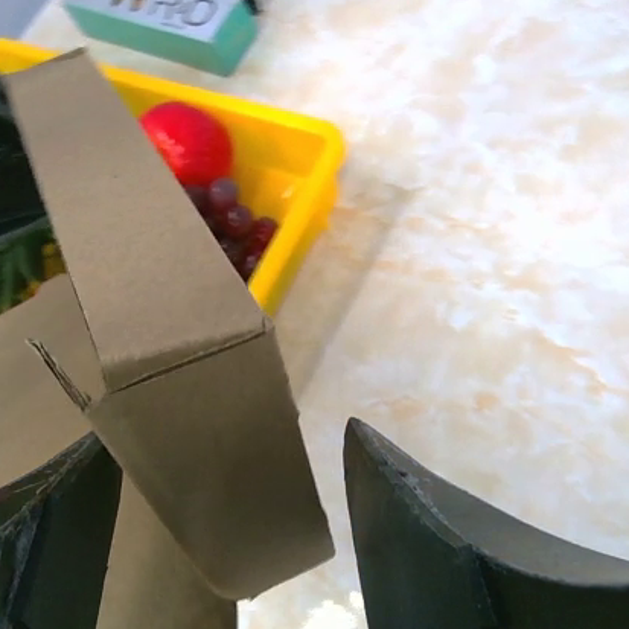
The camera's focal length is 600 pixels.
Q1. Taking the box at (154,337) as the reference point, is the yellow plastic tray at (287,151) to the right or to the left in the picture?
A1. right

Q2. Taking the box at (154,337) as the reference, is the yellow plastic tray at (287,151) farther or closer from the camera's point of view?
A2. farther

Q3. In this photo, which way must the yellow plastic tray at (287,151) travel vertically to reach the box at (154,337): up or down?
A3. down

